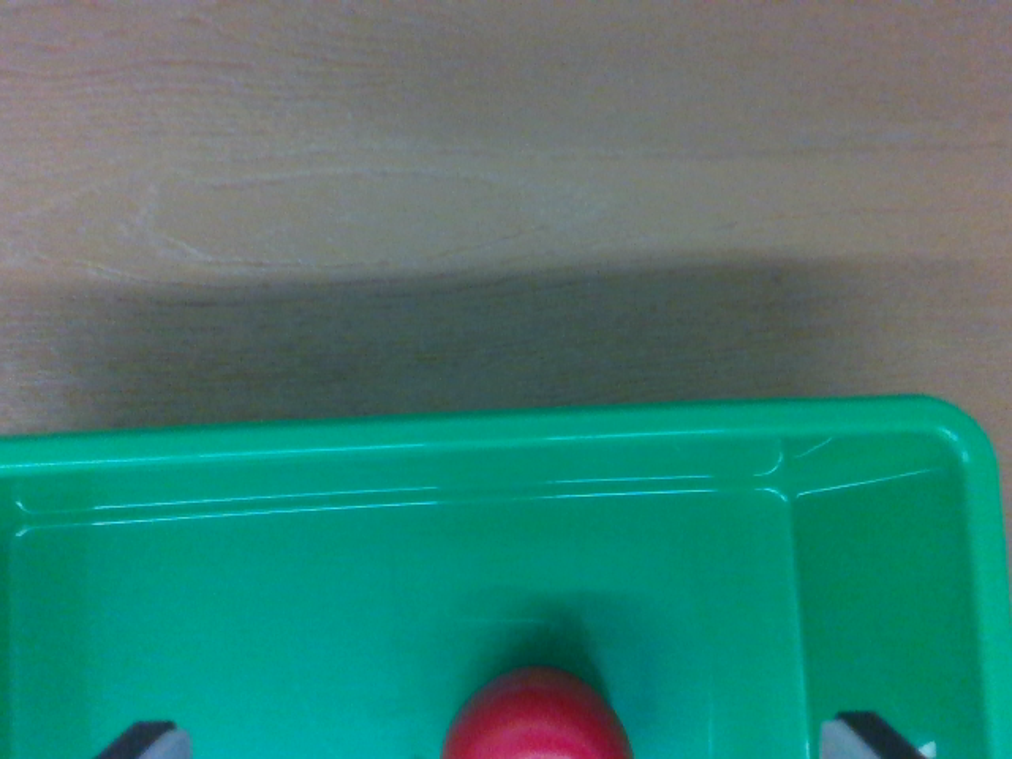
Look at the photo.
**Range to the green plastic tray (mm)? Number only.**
431

